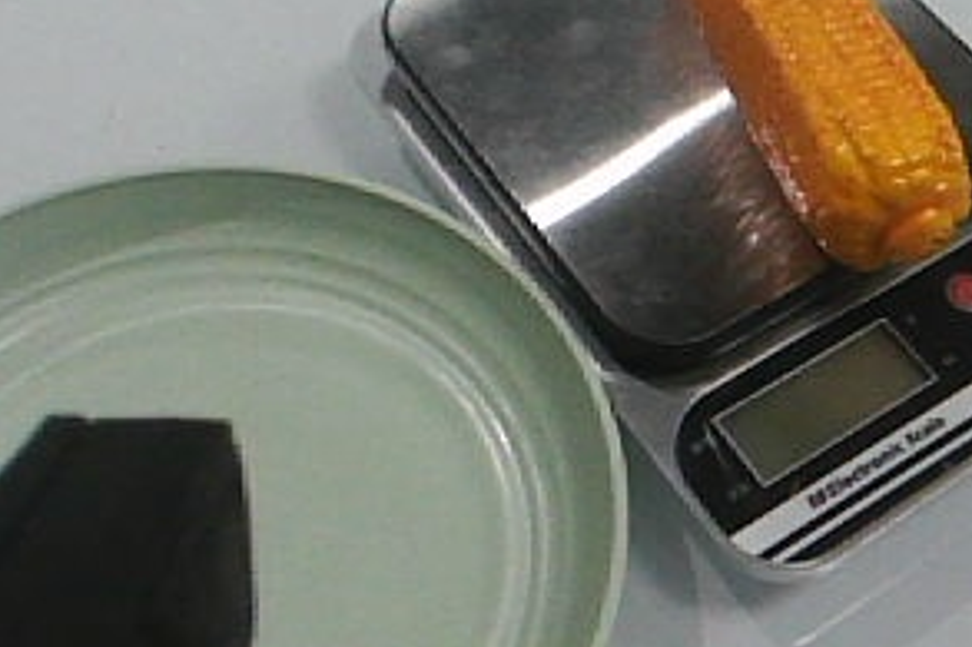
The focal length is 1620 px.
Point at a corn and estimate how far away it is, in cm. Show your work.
Location: (850, 121)
Opposite edges: (738, 105), (882, 10)
Span in the image = sqrt((882 - 738)^2 + (105 - 10)^2) = 173 px
Actual span: about 4.3 cm
Depth = focal length * actual span / span in the image = 1620 * 4.3 / 173 = 40.3 cm
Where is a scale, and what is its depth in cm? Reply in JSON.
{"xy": [804, 393], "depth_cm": 39.3}
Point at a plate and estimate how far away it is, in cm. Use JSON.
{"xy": [413, 409], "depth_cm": 40.1}
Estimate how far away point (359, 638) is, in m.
0.36
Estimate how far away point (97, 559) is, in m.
0.09
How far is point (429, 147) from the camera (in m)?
0.43
